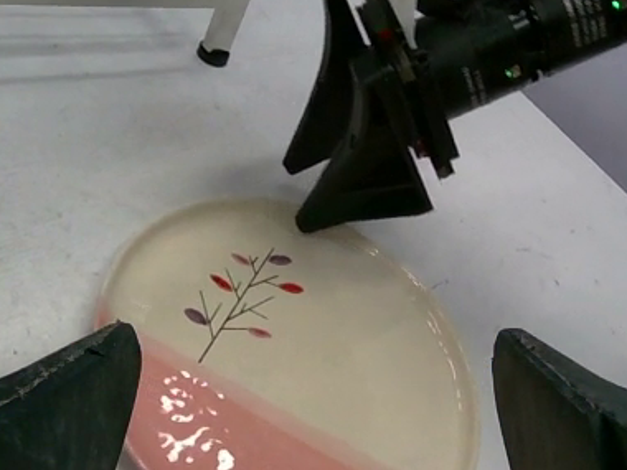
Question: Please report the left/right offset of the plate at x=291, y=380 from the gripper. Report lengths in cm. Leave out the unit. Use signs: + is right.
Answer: -2

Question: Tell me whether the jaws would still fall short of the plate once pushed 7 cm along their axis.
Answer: Yes

